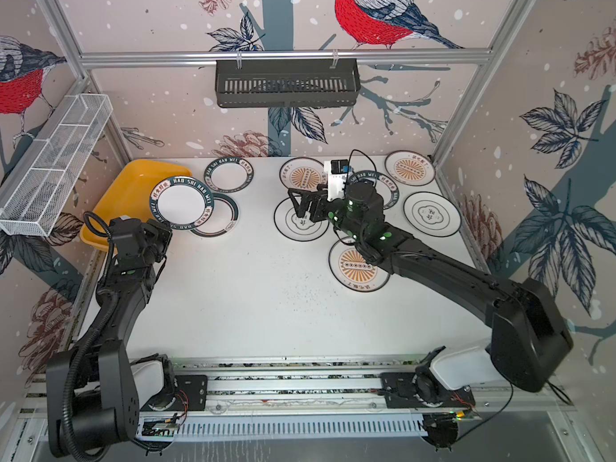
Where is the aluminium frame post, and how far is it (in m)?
(56, 12), 0.827 m
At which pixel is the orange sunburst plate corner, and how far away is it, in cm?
(408, 168), 118.9 cm
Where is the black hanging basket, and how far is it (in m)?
(289, 83), 1.070 m
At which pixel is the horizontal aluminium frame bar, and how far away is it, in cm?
(89, 59), 94.2 cm
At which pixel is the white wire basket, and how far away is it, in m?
(38, 202), 0.716 m
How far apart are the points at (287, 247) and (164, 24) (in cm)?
72.7
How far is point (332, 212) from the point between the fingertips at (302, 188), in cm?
12.7
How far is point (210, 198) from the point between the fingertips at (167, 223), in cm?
14.4
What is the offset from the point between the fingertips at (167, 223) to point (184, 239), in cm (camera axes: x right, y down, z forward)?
1.2, 6.4, 13.6
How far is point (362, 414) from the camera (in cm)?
72.3
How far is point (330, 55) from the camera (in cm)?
92.9
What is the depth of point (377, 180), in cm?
116.0
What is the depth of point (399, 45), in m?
0.942
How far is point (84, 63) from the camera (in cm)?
93.4
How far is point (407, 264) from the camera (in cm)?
57.4
